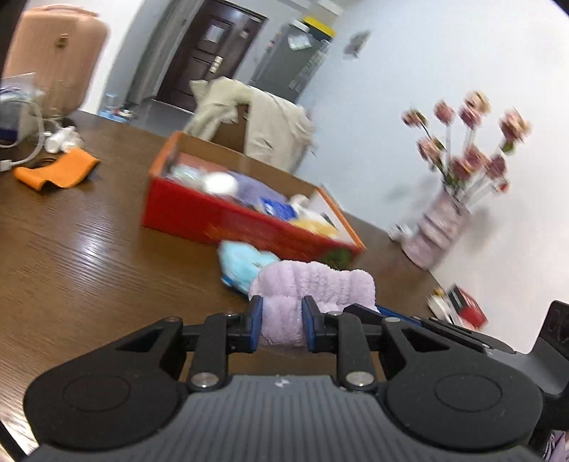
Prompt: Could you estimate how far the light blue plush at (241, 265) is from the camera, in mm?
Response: 283 mm or so.

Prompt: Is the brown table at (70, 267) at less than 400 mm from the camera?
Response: Yes.

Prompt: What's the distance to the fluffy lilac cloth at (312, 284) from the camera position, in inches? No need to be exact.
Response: That's 6 in.

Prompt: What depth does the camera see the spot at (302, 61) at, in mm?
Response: About 2508 mm.

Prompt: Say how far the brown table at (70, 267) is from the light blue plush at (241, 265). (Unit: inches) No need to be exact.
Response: It comes to 7 in.

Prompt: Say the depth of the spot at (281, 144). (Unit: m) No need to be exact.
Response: Depth: 1.12 m.

